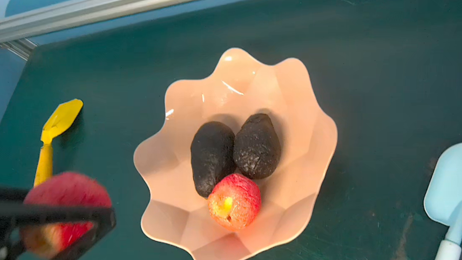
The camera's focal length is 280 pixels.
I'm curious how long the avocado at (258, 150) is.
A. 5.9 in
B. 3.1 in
B
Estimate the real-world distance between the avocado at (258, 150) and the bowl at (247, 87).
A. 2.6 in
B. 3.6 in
B
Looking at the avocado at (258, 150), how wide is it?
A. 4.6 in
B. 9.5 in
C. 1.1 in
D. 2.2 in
D
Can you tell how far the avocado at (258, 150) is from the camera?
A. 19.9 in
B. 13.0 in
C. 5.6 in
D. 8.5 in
B
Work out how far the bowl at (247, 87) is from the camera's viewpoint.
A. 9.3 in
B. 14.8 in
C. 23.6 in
B
